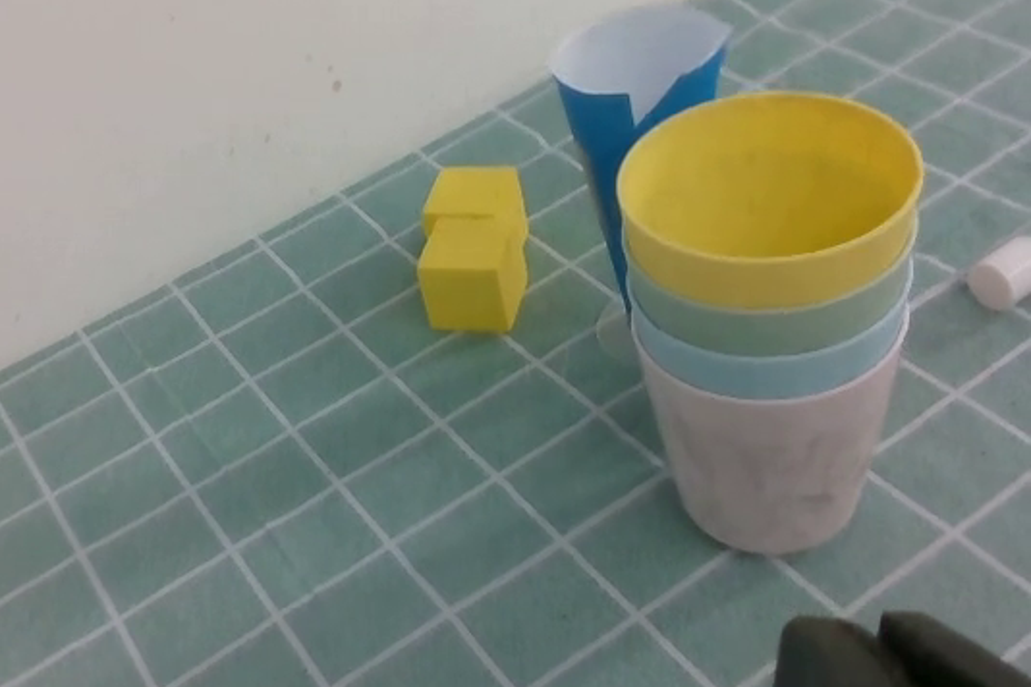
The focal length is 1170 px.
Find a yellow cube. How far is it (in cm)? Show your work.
Pixel: (472, 267)
Edges: (472, 219), (472, 330)
Size in pixels = 330 − 219 = 111 px
Real size ≈ 4.8 cm
Depth = focal length × real size / size in pixels = 1170 × 4.8 / 111 = 50.6 cm
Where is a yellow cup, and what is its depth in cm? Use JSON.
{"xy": [763, 199], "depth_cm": 36.5}
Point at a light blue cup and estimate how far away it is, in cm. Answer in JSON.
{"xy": [806, 373], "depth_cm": 32.3}
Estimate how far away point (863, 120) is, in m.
0.339
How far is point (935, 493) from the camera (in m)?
0.404
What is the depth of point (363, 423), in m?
0.486
